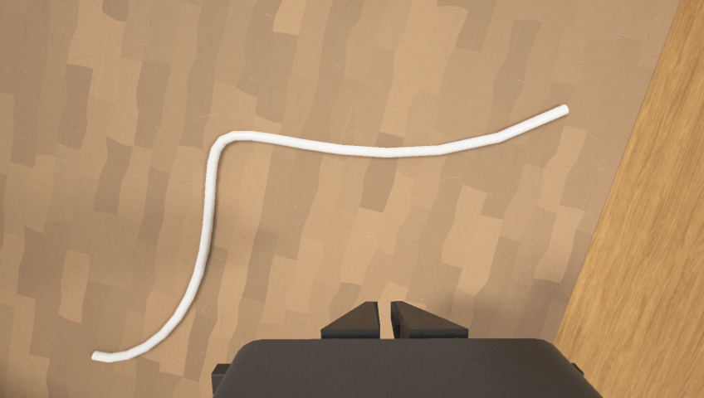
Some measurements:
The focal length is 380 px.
**Question:** What's the depth of pixel (x=328, y=20) in this frame?
**Answer:** approx. 0.261 m

**Question:** Depth to pixel (x=643, y=264), please.
**Answer:** approx. 1.153 m

**Question:** Estimate the camera's range to pixel (x=620, y=86).
**Answer:** approx. 0.260 m

**Question:** What distance is pixel (x=218, y=213) from the camera at?
**Answer:** approx. 0.285 m

**Question:** How much distance lies between pixel (x=619, y=170) and pixel (x=71, y=342), point to point?
**Answer:** approx. 1.310 m

**Question:** Please tell me the depth of pixel (x=389, y=138) as seen from the camera.
**Answer:** approx. 0.271 m

**Question:** From where this photo was taken, how far away is pixel (x=619, y=170)?
**Answer:** approx. 1.113 m

**Question:** pixel (x=71, y=342) further than 0.23 m from cam
Return a boolean.
**Answer:** true

